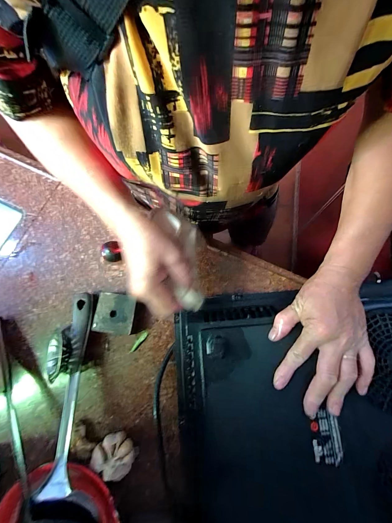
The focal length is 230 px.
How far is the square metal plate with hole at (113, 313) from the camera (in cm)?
36.5
